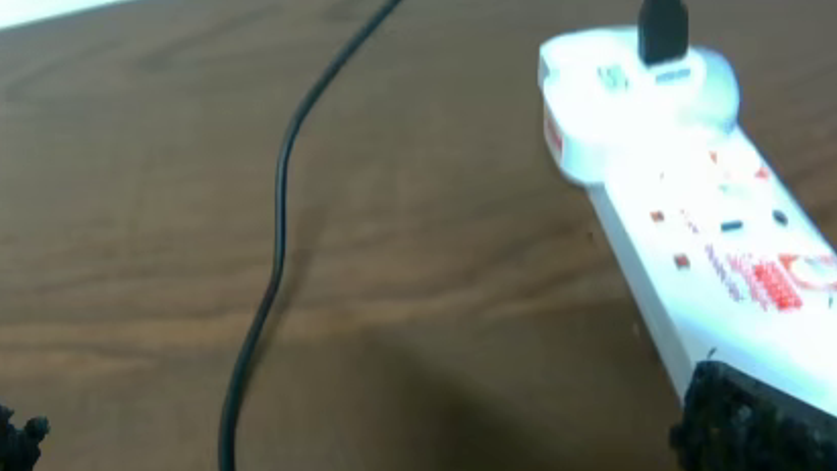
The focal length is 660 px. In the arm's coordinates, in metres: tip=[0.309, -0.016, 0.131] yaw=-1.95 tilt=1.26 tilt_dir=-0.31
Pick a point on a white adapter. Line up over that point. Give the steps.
White adapter: pixel (750, 296)
Going straight down, the gripper lands: below the picture
Gap right in the picture ≈ 0.122 m
Gap up in the picture ≈ 0.095 m
Picture right, in the arm's axes = (cos(yaw), sin(yaw)) = (cos(-1.95), sin(-1.95)) = (-0.370, -0.929)
Picture up, in the arm's axes = (-sin(yaw), cos(yaw)) = (0.929, -0.370)
Move = gap right × picture right + gap up × picture up = 0.122 × (-0.370, -0.929) + 0.095 × (0.929, -0.370) = (0.043, -0.148) m
New position = tip + move = (0.309, -0.016) + (0.043, -0.148) = (0.352, -0.164) m
Distance to move = √(0.043² + (-0.148)²) = 0.154 m
Lined up before the move (within 0.02 m)? 0.154 ≥ 0.02, so no
